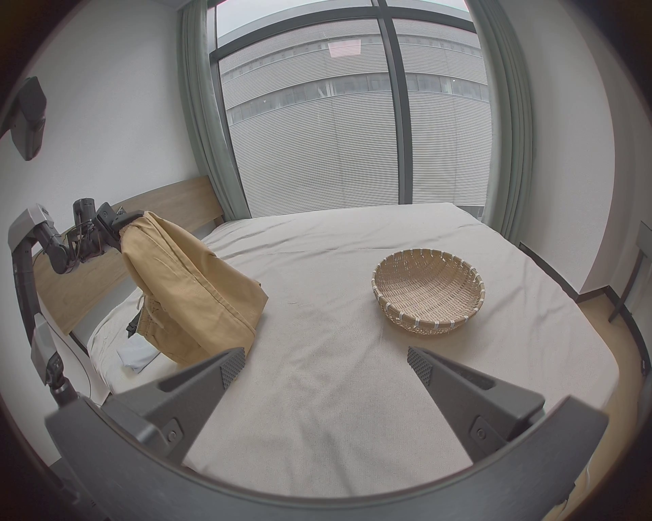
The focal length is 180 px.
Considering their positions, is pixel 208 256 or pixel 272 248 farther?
pixel 272 248

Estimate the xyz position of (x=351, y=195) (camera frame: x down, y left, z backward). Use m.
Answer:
(-0.546, -0.218, -1.408)

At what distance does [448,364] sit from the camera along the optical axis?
0.064 m

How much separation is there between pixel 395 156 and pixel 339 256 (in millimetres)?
1082

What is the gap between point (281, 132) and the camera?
120.7cm

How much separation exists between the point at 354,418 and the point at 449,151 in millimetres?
1599

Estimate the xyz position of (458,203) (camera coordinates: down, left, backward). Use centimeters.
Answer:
(-48.0, -109.9, -119.0)

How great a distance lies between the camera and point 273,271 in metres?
0.665

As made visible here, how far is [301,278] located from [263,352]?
0.284m

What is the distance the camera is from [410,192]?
3.963 ft

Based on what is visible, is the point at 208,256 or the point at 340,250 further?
the point at 340,250

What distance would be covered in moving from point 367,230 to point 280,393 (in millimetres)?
773

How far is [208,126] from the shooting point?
1.024m

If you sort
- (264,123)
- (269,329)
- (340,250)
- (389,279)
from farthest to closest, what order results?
(264,123), (340,250), (389,279), (269,329)

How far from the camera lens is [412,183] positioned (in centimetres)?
117.4

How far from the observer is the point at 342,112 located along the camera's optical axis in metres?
1.085

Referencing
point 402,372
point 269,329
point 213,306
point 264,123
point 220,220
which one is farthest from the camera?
point 220,220

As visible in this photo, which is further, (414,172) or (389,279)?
(414,172)

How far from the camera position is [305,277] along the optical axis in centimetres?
60.1

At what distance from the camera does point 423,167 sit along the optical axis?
3.657 ft

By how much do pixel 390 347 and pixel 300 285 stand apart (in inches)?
13.22

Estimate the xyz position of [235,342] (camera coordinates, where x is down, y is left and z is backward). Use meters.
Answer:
(0.167, 0.186, -0.317)

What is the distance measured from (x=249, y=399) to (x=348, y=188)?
57.13 inches
